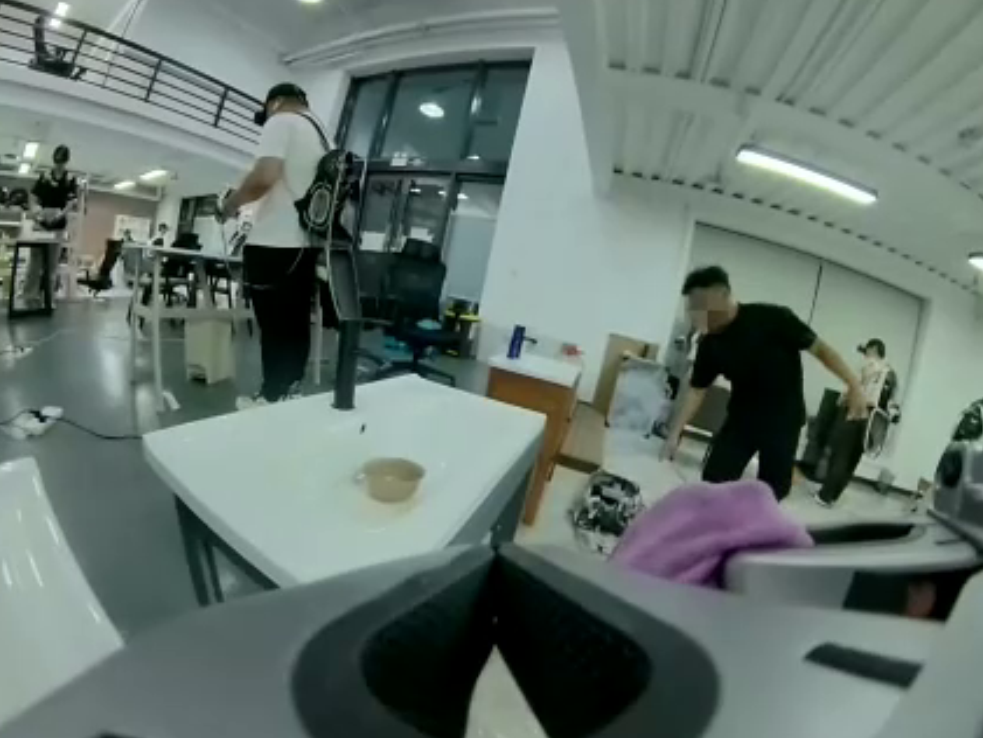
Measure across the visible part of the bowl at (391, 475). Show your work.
True size ~ 7.2 cm
Edge pixels: (363, 481), (421, 481)
Size in pixels = 421 - 363 = 58 px
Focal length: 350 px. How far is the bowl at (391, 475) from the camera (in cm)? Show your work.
Distance from the camera = focal length * true size / size in pixels = 350 * 7.2 / 58 = 43.4 cm
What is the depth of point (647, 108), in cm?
189.3
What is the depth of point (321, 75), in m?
4.088
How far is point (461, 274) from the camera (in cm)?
413.9
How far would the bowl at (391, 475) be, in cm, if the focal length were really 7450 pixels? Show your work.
Distance from the camera = focal length * true size / size in pixels = 7450 * 7.2 / 58 = 924.8 cm
